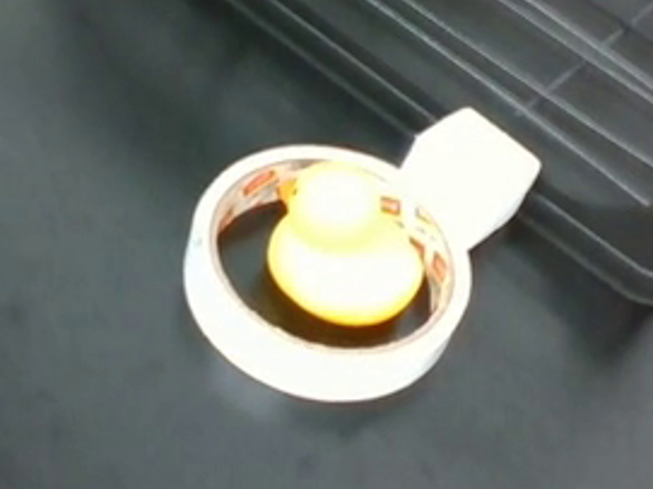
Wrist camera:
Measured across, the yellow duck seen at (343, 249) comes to 5.1 cm.
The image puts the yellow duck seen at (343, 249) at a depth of 47.3 cm.
